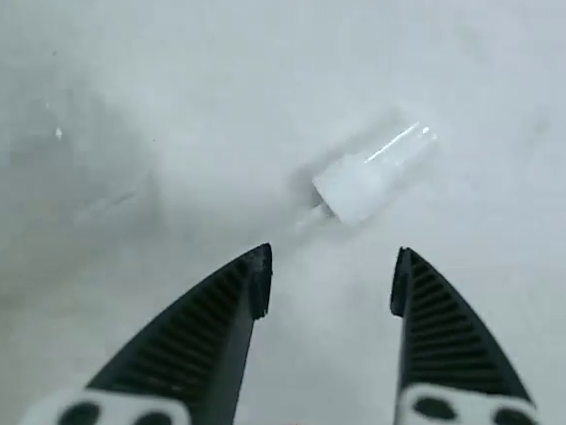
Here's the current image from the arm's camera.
In this photo, of the surface at (203,360) and the white table at (128,75), the more distant one is the white table at (128,75).
Checking the surface at (504,193) against the surface at (4,419), the one with less depth is the surface at (504,193).
From the look of it, the surface at (57,227) is 0.182 meters from the camera.
From the viewpoint, the surface at (6,253) is farther than the surface at (481,14) by approximately 0.033 meters.
The vector from the white table at (128,75) to the surface at (481,14) has a length of 0.124 meters.
The photo places the surface at (169,320) at a depth of 0.103 meters.
Measured point to point, the surface at (504,193) and the surface at (57,227) are 0.176 meters apart.
